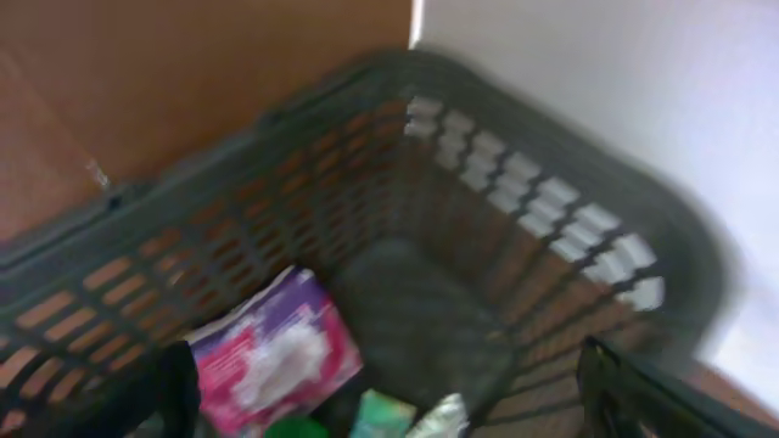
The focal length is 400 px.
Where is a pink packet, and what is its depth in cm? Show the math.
Pixel: (274, 353)
Endpoints: (235, 310), (303, 410)
Size in pixels = sqrt((303 - 235)**2 + (410 - 310)**2) = 121 px
True size ~ 11.1 cm
Distance = focal length * true size / size in pixels = 400 * 11.1 / 121 = 36.7 cm
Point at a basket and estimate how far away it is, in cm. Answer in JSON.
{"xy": [549, 208], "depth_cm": 33.1}
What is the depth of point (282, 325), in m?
0.358
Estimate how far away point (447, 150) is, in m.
0.377
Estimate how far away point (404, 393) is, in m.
0.418
